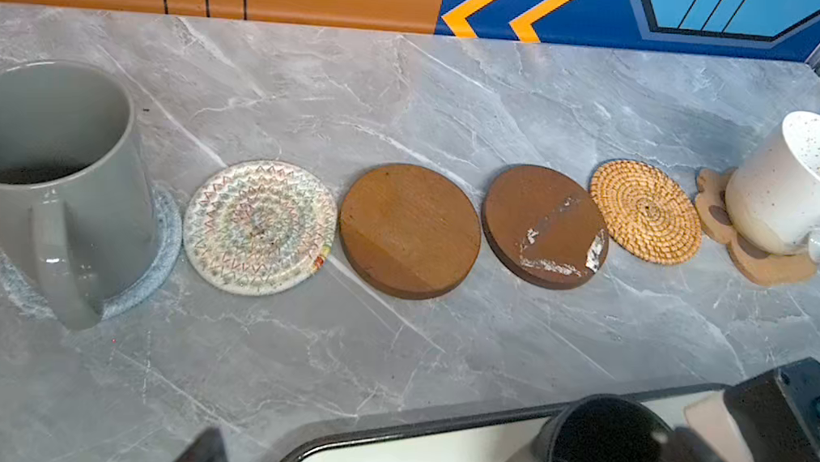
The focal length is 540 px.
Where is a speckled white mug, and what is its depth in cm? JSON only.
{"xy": [809, 177], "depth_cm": 43.3}
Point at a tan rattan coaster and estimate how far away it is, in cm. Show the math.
Location: (647, 211)
Edges: (623, 161), (673, 264)
Size in pixels = √((673 − 623)² + (264 − 161)²) = 114 px
Physical size ≈ 10.3 cm
Distance from the camera = focal length × physical size ÷ size in pixels = 540 × 10.3 ÷ 114 = 48.8 cm
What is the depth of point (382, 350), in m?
0.36
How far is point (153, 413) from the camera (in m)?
0.31
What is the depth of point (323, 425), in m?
0.33
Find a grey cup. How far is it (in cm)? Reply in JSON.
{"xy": [38, 134], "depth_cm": 30.3}
